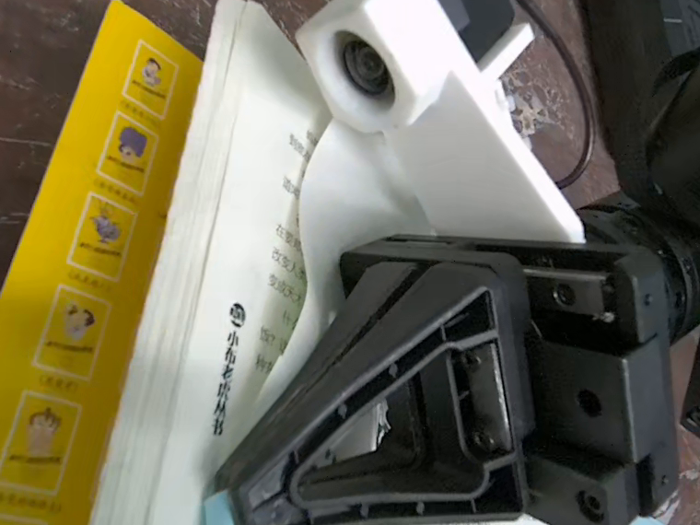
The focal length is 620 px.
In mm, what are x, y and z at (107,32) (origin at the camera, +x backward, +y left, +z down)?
(-194, 77, -68)

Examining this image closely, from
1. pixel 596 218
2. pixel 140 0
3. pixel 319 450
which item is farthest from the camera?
pixel 140 0

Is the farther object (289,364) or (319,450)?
(289,364)

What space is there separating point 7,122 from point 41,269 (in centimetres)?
8.9

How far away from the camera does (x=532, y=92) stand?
18.69 inches

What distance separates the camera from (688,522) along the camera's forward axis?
43.9 cm

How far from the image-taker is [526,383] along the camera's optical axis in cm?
16.6

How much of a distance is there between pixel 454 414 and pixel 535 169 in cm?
6.4

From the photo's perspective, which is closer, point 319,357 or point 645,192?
point 319,357

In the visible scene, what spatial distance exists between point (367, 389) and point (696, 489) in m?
0.415

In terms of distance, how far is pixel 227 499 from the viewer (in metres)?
0.140

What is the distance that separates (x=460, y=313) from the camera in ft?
0.522

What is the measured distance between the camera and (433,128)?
0.171 meters

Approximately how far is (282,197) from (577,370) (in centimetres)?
9.8

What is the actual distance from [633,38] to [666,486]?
1.461 feet

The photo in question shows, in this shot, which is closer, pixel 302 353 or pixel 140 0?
pixel 302 353

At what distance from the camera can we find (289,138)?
0.204 metres

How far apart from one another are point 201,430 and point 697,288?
0.549 feet

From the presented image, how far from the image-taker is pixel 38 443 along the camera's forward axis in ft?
0.506

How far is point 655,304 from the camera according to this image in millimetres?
152

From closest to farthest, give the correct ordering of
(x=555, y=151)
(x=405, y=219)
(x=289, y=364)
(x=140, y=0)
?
(x=289, y=364)
(x=405, y=219)
(x=140, y=0)
(x=555, y=151)

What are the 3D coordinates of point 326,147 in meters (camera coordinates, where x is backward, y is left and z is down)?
(-0.210, 0.008, -0.037)

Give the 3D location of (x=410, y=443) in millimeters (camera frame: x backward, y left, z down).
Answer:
(-177, -17, 48)
